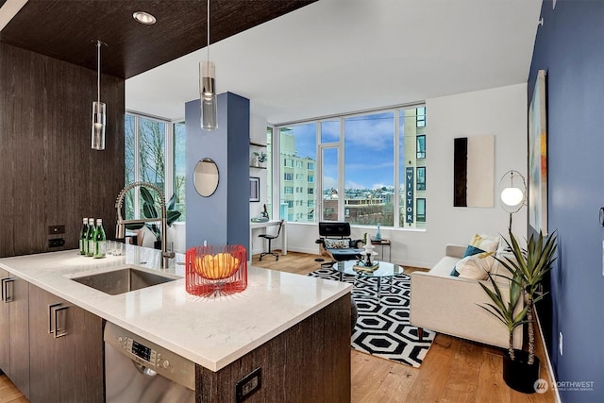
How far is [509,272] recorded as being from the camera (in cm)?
247

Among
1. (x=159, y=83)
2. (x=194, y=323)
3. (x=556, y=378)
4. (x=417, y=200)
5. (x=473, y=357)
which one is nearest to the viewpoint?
(x=194, y=323)

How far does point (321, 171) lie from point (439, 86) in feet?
9.09

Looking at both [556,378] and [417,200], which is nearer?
[556,378]

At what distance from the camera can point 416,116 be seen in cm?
559

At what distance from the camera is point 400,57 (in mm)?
3662

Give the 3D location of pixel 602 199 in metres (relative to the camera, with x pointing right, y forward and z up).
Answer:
(1.11, 1.20, 0.01)

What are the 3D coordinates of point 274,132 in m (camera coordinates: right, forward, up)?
(-0.62, 7.25, 1.53)

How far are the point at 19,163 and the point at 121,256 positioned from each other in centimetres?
95

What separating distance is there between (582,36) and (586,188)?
688 millimetres

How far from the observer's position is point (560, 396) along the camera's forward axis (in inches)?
74.5

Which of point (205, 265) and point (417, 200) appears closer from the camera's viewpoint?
point (205, 265)

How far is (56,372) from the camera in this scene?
1535 mm

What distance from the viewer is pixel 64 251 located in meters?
2.37

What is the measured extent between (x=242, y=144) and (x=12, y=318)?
3815 mm

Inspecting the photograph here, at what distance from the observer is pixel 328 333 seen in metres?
1.37

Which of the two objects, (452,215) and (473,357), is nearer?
(473,357)

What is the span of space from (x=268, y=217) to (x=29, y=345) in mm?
5051

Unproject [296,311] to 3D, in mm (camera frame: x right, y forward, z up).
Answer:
(-19, 1191, -404)

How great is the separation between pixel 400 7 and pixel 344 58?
3.58 feet

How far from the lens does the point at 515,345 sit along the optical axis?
7.70 ft

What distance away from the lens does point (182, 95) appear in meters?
5.16

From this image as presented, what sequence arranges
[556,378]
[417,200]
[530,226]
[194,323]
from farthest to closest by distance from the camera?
1. [417,200]
2. [530,226]
3. [556,378]
4. [194,323]
